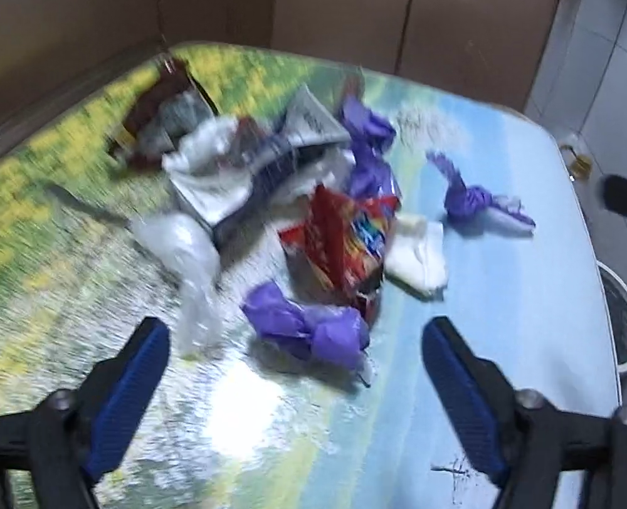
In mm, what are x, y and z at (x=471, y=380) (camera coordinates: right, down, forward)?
(37, 30, 82)

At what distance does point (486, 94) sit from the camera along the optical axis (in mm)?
1082

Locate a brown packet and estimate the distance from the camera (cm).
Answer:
[152,108], 27.6 cm

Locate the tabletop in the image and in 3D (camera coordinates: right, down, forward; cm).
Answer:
[522,308], at (15.0, 4.2, 24.6)

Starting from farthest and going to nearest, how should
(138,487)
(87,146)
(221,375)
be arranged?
(87,146)
(221,375)
(138,487)

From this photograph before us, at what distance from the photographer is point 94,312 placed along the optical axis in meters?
0.206

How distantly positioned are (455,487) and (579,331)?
15.6 cm

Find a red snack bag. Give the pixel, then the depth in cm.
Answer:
(340, 239), 20.4 cm

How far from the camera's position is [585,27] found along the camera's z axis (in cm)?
68.4

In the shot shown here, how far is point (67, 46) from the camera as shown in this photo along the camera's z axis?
44.1cm

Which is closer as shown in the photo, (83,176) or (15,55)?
(83,176)

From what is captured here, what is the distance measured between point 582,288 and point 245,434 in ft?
0.908

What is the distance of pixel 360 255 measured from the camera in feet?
0.743

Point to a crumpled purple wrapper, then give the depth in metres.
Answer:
(303,327), 0.189 metres

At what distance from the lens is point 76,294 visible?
21.2 centimetres

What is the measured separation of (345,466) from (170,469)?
0.275ft

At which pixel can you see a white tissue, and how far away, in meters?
(419,258), 0.254 meters

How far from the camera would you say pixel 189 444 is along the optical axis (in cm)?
16.5

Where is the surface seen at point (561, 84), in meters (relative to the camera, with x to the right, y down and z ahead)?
(0.696, -0.447, 0.825)

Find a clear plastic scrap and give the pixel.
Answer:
[184, 252]

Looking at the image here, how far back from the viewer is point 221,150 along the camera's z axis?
28.0cm

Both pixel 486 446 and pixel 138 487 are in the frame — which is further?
pixel 138 487

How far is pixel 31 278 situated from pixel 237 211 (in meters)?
0.155
